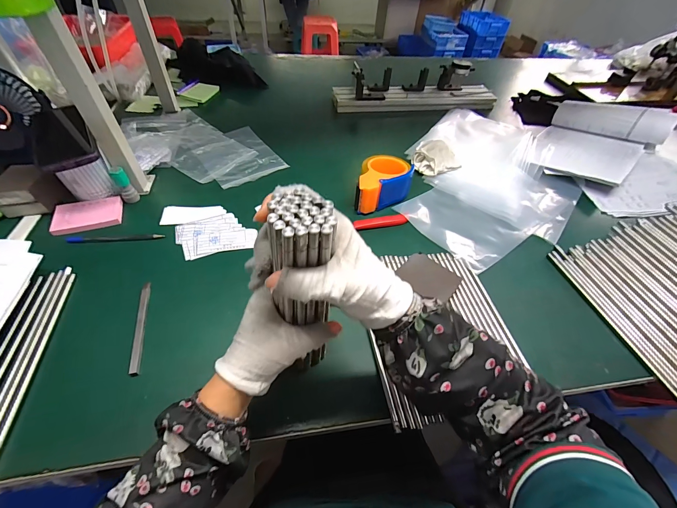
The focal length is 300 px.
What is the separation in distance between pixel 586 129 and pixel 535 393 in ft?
2.666

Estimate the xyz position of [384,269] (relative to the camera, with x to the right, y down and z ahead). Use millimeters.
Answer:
(37, 13, 245)

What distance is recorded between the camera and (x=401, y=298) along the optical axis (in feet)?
0.793

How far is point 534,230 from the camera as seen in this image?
21.89 inches

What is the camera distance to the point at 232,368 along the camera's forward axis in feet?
0.848

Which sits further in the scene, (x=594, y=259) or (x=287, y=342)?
(x=594, y=259)

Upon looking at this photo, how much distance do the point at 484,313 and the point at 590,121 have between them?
2.178ft

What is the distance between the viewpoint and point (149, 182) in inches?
22.91

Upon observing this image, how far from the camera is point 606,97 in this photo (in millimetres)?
989

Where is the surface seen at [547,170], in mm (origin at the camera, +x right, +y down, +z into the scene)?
(467, -187, 671)

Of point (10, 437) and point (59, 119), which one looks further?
point (59, 119)

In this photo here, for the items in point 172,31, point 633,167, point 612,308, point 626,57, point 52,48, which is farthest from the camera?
point 172,31

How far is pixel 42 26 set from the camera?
0.361 metres

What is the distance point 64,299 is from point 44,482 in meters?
0.432

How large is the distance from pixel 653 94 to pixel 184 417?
58.99 inches

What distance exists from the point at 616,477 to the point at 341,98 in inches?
34.14

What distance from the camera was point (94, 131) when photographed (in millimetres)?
465

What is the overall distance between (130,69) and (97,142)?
1.596 feet

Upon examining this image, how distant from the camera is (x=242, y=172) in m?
0.623

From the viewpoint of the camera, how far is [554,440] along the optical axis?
22.2 centimetres

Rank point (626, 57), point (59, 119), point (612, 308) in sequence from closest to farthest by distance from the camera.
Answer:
point (612, 308), point (59, 119), point (626, 57)

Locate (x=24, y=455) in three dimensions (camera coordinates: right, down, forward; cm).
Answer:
(-33.1, 21.2, 31.6)
